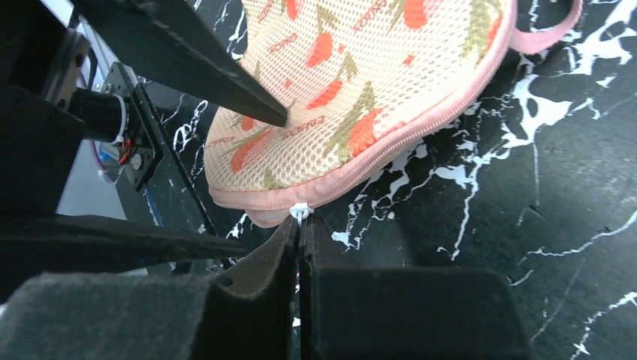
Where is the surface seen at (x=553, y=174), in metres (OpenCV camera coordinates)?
(0.112, -0.004, 0.154)

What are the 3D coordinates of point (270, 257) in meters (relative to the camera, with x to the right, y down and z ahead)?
(-0.014, 0.021, 0.091)

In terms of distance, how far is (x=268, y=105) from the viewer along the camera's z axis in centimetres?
13.9

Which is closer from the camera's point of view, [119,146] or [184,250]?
[184,250]

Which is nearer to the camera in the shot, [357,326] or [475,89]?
[357,326]

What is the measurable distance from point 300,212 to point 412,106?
60mm

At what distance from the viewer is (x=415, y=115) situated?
11.8cm

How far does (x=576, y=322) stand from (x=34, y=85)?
245mm

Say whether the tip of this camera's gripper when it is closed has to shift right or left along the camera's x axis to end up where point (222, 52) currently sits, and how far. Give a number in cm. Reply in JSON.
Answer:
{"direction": "left", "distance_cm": 2.7}

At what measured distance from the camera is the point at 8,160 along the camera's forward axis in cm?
10.0

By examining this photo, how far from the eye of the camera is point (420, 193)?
192 millimetres

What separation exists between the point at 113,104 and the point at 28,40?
12.33 inches

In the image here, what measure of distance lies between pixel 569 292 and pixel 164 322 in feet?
0.588

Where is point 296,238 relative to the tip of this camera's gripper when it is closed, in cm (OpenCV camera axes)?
(0.0, 0.3, -3.1)

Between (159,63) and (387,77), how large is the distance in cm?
9.0

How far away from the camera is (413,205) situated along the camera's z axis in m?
0.194

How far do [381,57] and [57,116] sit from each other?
129 mm

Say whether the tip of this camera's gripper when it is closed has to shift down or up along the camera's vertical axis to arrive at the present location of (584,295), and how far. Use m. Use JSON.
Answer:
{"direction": "down", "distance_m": 0.033}

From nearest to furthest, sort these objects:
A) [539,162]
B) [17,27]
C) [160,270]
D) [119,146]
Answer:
[17,27], [539,162], [160,270], [119,146]

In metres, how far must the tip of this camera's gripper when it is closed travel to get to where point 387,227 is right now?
0.075

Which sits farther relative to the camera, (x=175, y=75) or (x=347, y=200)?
(x=347, y=200)

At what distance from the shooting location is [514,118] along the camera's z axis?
16.5 cm

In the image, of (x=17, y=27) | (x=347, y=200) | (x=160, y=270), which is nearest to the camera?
(x=17, y=27)

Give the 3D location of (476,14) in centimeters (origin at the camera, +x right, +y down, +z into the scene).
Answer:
(5.8, -6.2, 11.9)

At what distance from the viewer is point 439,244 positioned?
0.604 ft

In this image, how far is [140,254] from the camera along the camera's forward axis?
104mm

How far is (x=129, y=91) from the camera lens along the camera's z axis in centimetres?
42.6
